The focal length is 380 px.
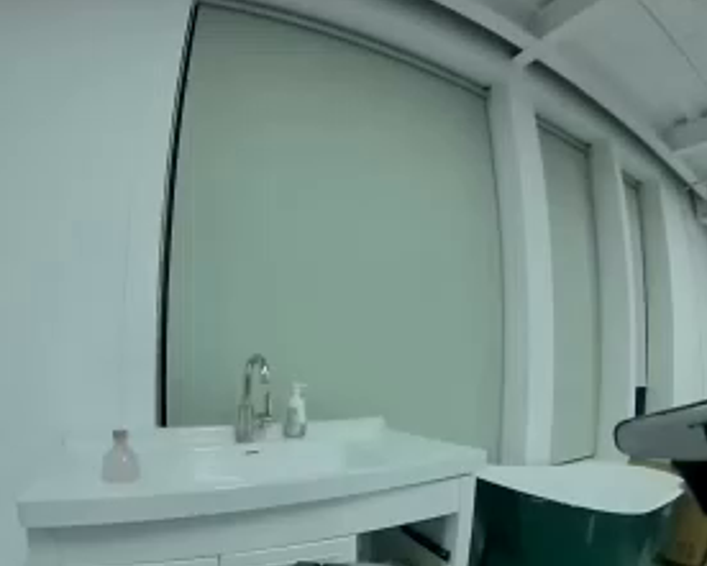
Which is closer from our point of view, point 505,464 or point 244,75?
point 244,75

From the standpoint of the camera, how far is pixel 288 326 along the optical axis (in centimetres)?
140.1

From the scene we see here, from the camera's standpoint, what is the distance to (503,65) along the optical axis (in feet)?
7.119

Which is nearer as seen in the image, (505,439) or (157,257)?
(157,257)

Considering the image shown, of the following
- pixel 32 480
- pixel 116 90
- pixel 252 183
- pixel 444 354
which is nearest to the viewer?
pixel 32 480

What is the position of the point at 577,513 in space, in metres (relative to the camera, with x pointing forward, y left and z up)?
(0.934, -0.688, -0.645)

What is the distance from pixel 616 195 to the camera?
258.4 cm

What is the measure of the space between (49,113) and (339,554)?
150.3 centimetres

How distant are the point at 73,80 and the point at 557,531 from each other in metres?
2.107

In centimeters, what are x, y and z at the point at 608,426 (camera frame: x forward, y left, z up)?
(223.2, -172.9, -87.1)

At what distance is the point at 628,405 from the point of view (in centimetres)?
220.2

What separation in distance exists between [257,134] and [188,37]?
526mm

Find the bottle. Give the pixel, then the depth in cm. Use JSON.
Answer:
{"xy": [119, 457], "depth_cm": 64.5}

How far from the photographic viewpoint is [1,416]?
2.548 feet

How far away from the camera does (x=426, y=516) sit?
0.798m

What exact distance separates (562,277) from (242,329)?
6.485ft

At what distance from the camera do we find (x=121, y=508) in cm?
49.7

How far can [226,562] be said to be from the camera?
57.1cm
